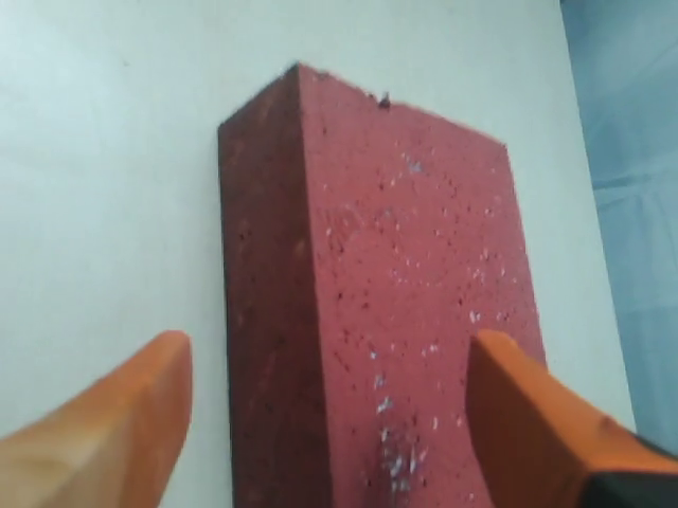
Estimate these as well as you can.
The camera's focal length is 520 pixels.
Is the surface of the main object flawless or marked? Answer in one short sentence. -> Its surface is marked with pits and pale specks.
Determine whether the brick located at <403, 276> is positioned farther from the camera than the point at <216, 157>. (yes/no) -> no
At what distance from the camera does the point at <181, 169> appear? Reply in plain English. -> Maybe 18.0 cm.
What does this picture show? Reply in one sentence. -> A dark red block with a speckled, chipped surface lies on a pale surface between two blurry orange gripper fingers, with something bluish-grey at the right edge.
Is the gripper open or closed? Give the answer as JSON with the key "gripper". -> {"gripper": "open"}
